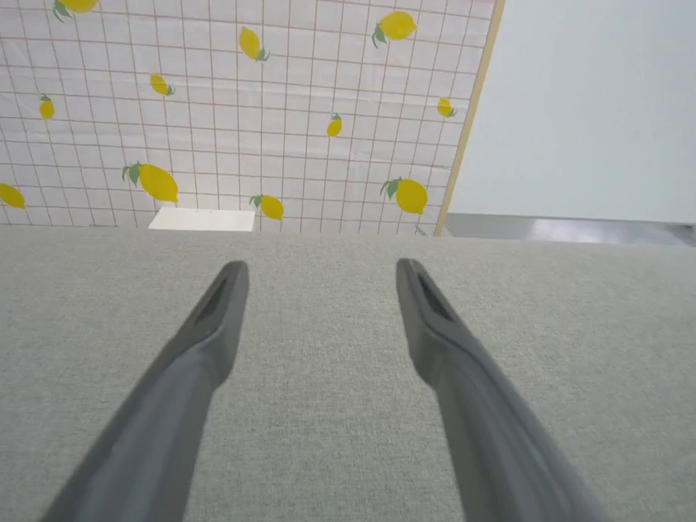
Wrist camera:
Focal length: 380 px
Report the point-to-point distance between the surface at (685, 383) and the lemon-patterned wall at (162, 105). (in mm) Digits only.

852

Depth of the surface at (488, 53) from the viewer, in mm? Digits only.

770

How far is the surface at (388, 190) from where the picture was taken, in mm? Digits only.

904

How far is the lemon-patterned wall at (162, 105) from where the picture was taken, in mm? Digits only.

713

